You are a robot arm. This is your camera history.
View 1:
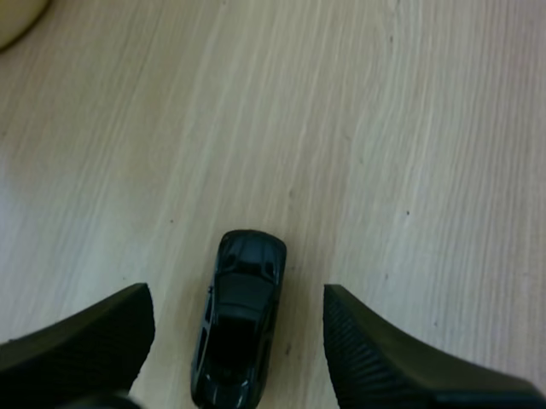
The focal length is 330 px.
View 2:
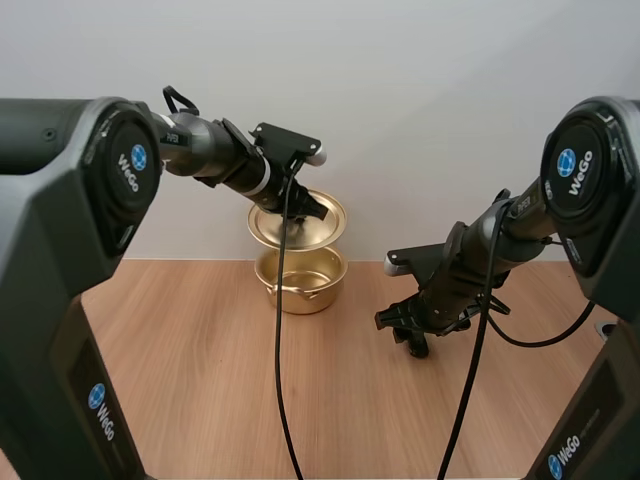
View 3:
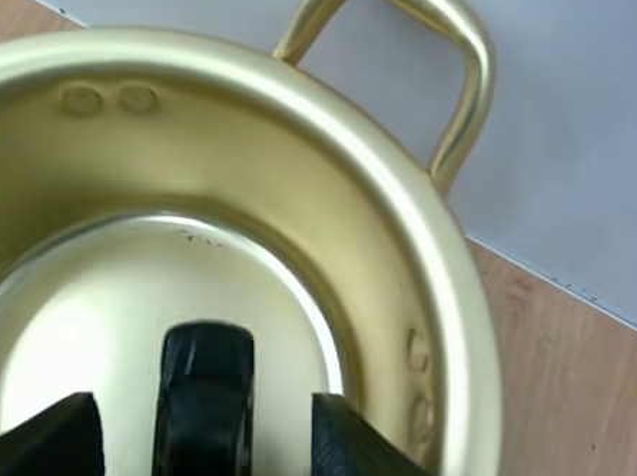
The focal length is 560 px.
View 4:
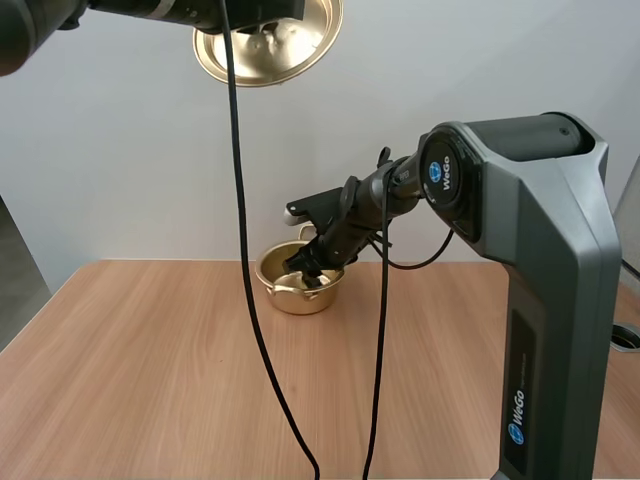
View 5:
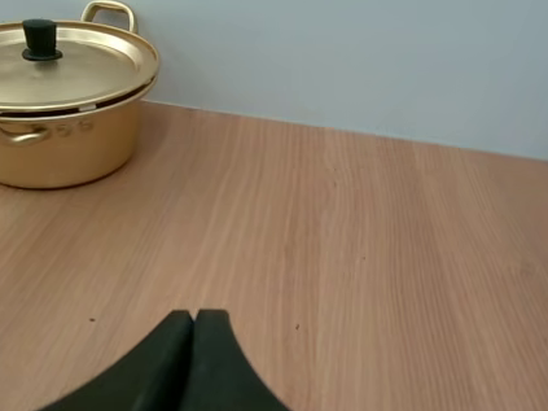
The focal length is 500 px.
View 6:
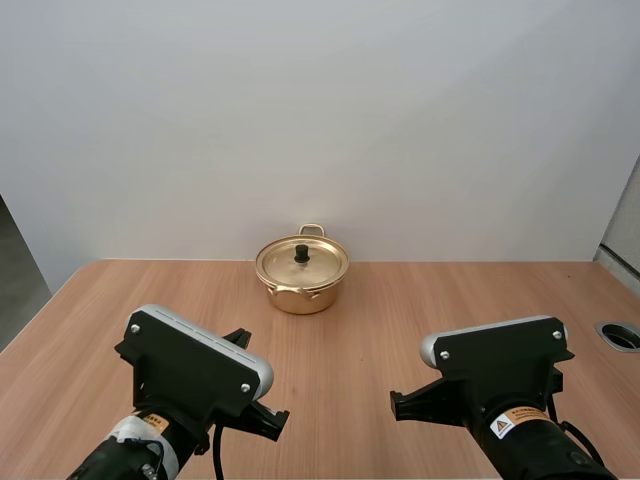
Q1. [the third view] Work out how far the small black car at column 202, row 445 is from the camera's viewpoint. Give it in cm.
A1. 13.3 cm

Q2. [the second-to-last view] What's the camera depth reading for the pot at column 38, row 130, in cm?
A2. 31.3 cm

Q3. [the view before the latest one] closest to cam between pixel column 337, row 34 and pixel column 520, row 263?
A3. pixel column 520, row 263

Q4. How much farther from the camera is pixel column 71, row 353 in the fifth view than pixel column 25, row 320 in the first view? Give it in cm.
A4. 11.3 cm

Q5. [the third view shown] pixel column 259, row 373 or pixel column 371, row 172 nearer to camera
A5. pixel column 371, row 172

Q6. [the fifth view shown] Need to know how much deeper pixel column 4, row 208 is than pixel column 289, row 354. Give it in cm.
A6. 6.6 cm

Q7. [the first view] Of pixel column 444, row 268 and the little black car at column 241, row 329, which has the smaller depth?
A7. the little black car at column 241, row 329

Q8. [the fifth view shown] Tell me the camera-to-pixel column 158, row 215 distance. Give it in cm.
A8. 34.8 cm

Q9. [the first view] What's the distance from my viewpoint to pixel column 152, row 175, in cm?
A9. 15.0 cm

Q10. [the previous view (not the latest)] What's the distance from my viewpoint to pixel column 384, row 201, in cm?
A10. 39.7 cm

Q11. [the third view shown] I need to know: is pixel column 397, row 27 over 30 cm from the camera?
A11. no

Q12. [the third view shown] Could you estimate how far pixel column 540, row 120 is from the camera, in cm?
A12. 14.9 cm

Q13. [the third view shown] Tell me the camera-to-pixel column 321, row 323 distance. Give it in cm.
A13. 17.6 cm

